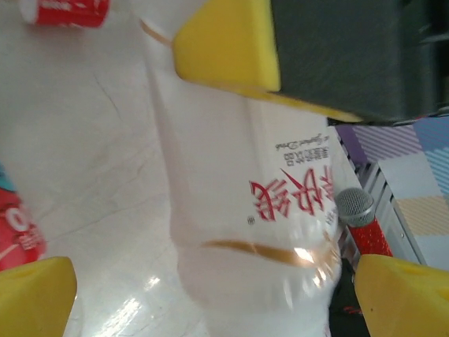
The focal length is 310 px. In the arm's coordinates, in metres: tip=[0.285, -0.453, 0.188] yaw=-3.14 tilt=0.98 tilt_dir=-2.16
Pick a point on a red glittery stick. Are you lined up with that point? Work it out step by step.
Red glittery stick: pixel (366, 237)
Where the gripper would land if it went straight down: (63, 263)
Offset right in the picture: about 0.380 m
Offset up in the picture: about 0.025 m
Picture right, in the arm's axes = (cos(yaw), sin(yaw)) = (cos(-3.14), sin(-3.14)) = (-1.000, -0.002)
Picture up, in the arm's axes = (-sin(yaw), cos(yaw)) = (0.002, -1.000)
Move = offset right * picture right + offset up * picture up = 0.380 * (-1.000, -0.002) + 0.025 * (0.002, -1.000) = (-0.380, -0.026) m
Goal = tip + move = (0.285, -0.453) + (-0.380, -0.026) = (-0.095, -0.479) m
Distance to move = sqrt((-0.380)^2 + (-0.026)^2) = 0.381 m
Lined up (within 0.02 m)? 0.381 >= 0.02, so no
